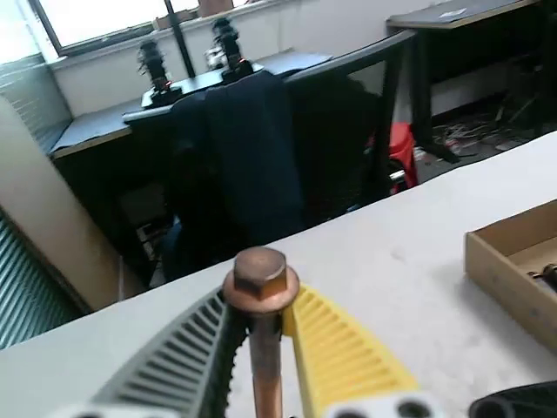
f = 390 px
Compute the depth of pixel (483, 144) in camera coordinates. 2111 millimetres
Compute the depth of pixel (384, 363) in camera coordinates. 90 millimetres
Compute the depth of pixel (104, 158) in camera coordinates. 1566 millimetres
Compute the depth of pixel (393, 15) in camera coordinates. 2126 millimetres
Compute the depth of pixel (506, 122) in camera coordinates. 2229 millimetres
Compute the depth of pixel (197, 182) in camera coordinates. 619 millimetres
